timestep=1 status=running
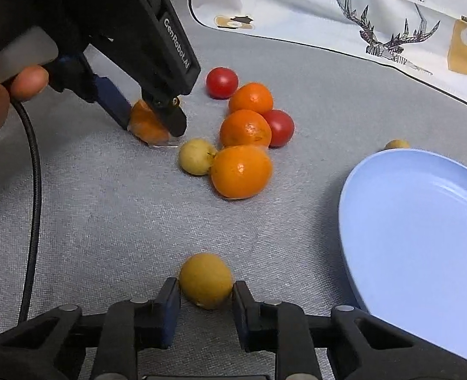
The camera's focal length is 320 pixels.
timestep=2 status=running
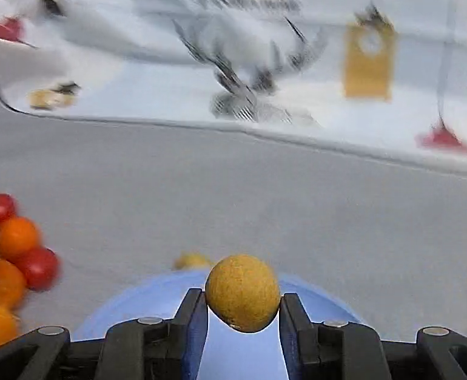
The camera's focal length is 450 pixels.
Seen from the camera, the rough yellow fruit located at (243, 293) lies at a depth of 13.4 cm.
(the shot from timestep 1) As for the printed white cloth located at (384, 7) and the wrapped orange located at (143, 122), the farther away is the printed white cloth.
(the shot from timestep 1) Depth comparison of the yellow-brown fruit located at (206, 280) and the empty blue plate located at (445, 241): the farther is the empty blue plate.
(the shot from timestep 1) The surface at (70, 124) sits 26.5 cm from the camera.
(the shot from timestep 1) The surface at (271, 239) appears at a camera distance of 20.0 cm.
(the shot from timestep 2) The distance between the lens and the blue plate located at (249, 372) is 26.5 cm.
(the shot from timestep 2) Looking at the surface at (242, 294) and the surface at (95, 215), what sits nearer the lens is the surface at (242, 294).
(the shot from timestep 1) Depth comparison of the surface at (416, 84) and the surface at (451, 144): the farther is the surface at (416, 84).
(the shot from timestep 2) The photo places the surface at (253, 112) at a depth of 52.6 cm.
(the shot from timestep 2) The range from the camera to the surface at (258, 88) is 56.9 cm.
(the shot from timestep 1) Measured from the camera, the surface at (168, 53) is 14.9 cm away.
